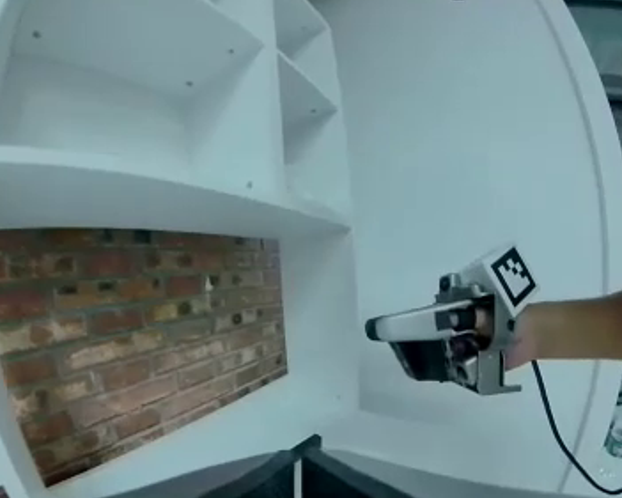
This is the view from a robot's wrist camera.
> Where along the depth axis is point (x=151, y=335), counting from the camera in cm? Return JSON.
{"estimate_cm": 51.2}
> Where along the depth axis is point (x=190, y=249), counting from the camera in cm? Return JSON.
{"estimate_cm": 64.4}
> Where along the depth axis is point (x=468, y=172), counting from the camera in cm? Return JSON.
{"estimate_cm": 83.9}
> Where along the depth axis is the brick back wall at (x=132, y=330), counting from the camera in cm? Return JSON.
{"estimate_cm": 47.6}
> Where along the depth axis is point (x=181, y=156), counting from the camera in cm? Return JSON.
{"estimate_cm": 56.2}
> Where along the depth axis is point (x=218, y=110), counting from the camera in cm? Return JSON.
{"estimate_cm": 53.1}
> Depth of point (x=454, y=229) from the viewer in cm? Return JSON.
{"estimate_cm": 84.7}
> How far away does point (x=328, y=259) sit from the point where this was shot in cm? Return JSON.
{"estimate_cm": 73.6}
